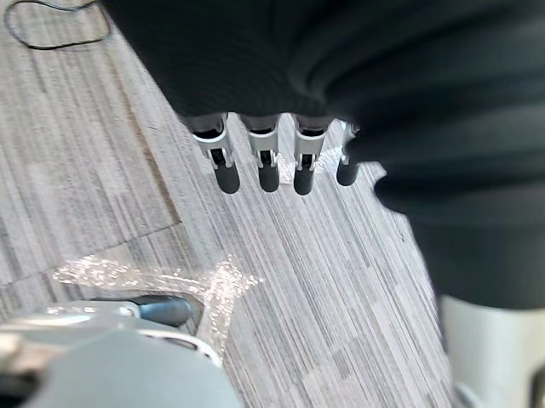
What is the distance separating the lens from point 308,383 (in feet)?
1.952

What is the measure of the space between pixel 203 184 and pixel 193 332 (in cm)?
32.1

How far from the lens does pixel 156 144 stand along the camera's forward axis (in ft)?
1.869

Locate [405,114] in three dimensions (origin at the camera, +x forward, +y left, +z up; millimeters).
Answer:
(55, -27, 21)

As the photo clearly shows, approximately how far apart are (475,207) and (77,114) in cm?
69.0

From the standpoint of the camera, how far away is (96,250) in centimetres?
51.0

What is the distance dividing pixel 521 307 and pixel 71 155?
2.211 ft

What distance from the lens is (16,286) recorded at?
46.3cm

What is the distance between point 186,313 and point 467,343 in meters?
0.559

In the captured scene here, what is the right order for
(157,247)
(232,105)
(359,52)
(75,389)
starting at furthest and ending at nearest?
(157,247) → (75,389) → (232,105) → (359,52)

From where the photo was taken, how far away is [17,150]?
49.4 centimetres

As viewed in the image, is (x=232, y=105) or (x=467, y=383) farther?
(x=232, y=105)

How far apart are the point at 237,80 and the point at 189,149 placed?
559mm

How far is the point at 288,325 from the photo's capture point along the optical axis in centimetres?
60.4

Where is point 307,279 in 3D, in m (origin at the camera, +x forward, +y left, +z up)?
(0.642, -0.071, -0.168)

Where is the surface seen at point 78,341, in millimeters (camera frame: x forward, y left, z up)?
(219, 170, -110)

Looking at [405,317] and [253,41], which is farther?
[405,317]

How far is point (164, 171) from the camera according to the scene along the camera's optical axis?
567 millimetres

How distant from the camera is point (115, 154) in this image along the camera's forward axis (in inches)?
21.39

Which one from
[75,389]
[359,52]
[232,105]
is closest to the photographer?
[359,52]

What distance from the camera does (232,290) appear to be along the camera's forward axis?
0.577 metres

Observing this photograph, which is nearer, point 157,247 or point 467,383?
point 467,383

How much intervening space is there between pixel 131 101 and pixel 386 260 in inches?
29.45
